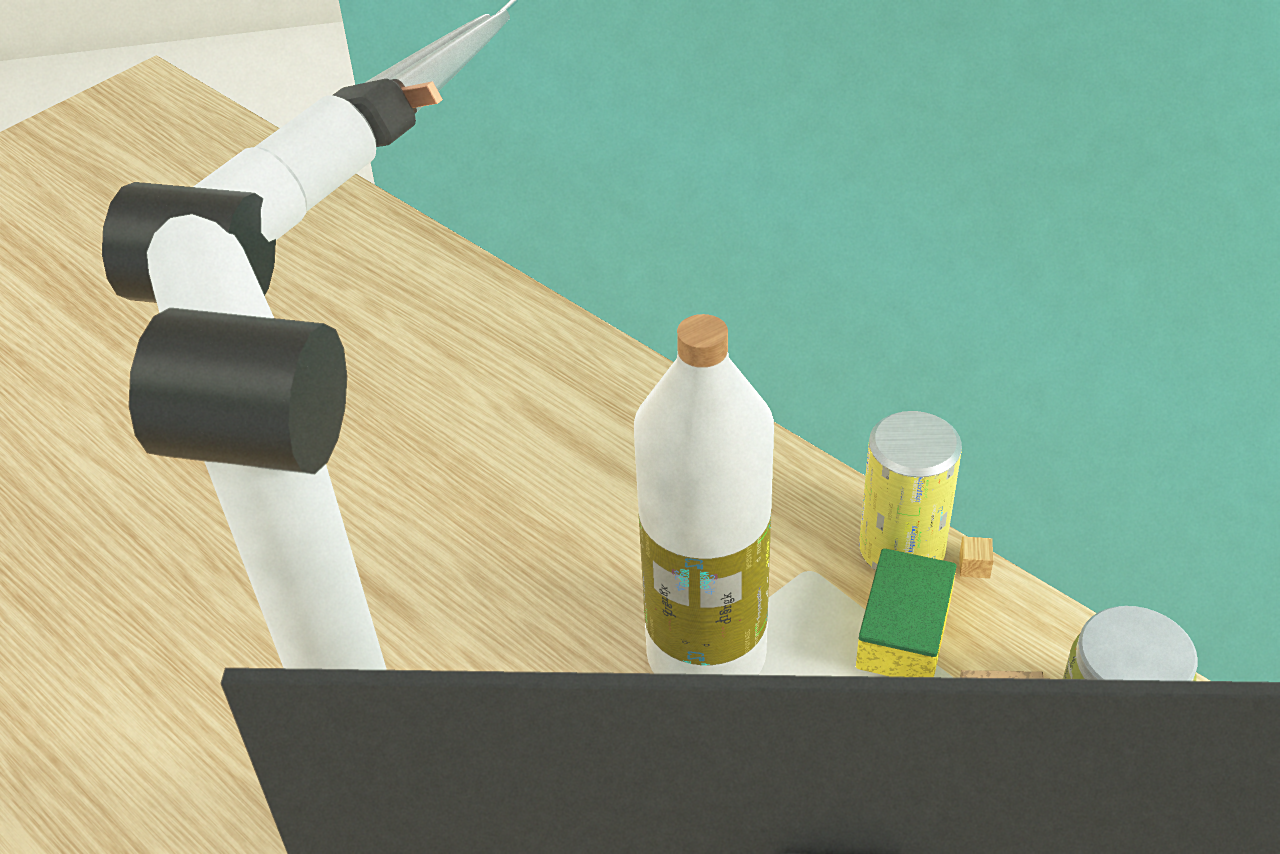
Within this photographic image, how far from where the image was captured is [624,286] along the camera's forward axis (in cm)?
182.4

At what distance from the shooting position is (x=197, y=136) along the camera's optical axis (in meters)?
1.62

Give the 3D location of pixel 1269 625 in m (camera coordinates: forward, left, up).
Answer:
(1.390, -0.573, -0.181)

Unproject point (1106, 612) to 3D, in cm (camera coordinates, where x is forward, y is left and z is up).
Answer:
(101.5, -31.0, -12.3)

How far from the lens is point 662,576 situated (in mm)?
1012

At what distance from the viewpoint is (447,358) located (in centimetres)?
136.0

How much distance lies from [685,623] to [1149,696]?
1.530 feet

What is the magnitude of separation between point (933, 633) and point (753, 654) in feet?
0.42

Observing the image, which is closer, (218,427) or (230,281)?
(218,427)

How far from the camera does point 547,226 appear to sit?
6.135ft

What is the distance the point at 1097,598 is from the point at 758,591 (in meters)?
0.63

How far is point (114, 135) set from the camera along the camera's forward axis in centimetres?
163.3

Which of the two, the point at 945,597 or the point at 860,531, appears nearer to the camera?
the point at 945,597

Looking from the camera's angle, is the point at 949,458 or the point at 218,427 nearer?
the point at 218,427

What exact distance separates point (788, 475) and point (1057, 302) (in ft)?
1.02

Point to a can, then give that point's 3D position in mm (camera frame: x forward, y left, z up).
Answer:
(909, 486), at (1085, -191, -42)

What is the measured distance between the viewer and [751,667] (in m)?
1.09

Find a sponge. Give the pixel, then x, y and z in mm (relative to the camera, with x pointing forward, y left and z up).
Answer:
[905,615], at (1087, -189, -134)

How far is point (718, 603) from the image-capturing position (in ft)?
3.33
